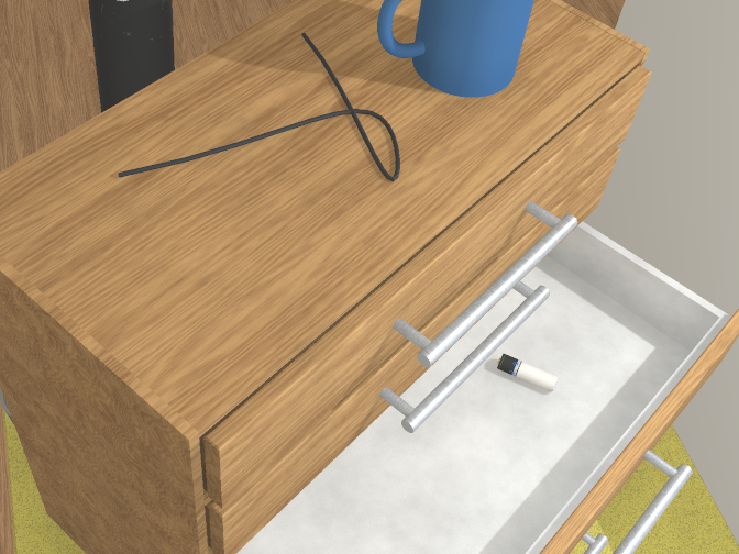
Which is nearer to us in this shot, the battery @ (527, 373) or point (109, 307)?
Point (109, 307) is closer.

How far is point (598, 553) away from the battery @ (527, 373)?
They're about 18.8cm apart.

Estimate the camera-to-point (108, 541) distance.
Somewhere near 78.3cm.

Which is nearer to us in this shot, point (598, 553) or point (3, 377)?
Point (3, 377) is nearer.

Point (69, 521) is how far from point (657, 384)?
My estimate is 52.1cm.

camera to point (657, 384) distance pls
84.7cm.

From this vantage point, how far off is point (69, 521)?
Around 84.5cm.

